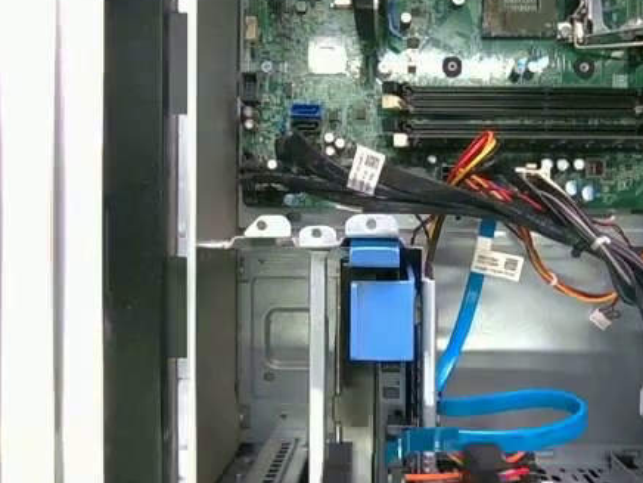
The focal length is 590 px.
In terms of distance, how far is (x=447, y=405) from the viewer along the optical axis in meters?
0.241

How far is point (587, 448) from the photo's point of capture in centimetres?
33.7

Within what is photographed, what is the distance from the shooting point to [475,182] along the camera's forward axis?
283mm

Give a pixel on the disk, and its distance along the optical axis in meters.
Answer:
(376, 318), 0.191 meters

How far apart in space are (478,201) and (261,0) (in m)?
0.174

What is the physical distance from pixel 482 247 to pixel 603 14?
0.512 ft

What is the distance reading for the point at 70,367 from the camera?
0.368 m

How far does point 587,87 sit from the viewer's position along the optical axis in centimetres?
31.3

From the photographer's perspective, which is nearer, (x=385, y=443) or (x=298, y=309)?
(x=385, y=443)

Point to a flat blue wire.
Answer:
(502, 403)

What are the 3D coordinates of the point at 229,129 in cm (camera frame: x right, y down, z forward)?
(-4.7, -5.8, 30.9)

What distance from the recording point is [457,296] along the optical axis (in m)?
0.344

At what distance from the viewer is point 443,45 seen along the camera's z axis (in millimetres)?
327

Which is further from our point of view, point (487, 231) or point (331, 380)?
point (487, 231)

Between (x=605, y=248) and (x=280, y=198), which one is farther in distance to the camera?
(x=280, y=198)

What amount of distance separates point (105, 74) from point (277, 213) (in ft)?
0.559

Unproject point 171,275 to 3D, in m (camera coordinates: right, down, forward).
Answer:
(-0.046, 0.010, 0.185)

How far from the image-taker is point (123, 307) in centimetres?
18.2

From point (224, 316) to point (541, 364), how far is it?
0.187m
